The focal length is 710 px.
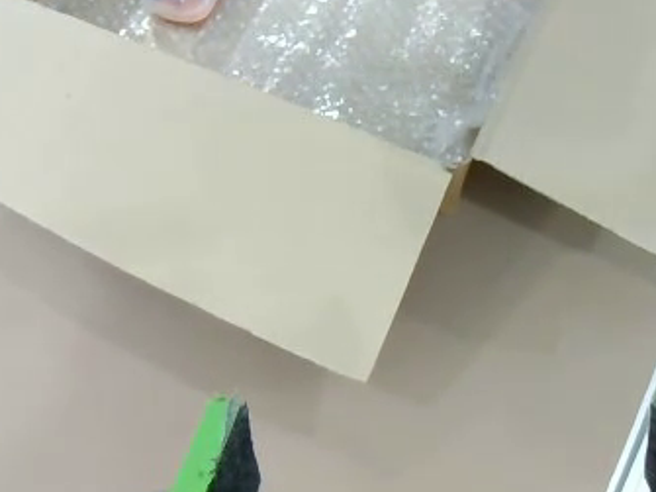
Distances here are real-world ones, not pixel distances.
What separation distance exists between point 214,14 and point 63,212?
0.19 meters

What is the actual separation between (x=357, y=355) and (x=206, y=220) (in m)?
0.11

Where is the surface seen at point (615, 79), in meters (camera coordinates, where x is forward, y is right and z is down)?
(0.373, 0.162, -0.095)

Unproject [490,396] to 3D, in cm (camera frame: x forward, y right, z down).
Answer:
(42.9, 10.0, 9.5)

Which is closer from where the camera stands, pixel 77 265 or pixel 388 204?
pixel 388 204

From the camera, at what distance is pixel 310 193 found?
0.38m

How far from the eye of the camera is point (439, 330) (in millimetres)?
442

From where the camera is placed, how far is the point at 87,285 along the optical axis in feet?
1.54

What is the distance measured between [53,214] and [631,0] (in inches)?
14.95

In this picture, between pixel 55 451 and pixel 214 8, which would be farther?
pixel 214 8

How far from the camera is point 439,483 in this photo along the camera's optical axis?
42.0cm

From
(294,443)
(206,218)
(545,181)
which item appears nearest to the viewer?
(545,181)

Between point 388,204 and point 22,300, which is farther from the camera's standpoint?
point 22,300

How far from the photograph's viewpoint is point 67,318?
467 mm

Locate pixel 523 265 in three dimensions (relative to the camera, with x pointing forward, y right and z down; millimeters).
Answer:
(446, 126, 13)

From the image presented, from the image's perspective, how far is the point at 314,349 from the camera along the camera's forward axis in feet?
1.29

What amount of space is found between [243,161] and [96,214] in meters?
0.10

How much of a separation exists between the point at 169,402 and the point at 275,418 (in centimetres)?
7.0

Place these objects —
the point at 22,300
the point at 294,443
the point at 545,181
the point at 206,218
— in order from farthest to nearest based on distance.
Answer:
the point at 22,300
the point at 294,443
the point at 206,218
the point at 545,181

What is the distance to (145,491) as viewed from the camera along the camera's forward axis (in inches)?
17.12

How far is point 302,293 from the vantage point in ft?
1.28

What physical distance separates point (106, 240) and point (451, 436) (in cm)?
24.1

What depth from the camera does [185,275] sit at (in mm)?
406
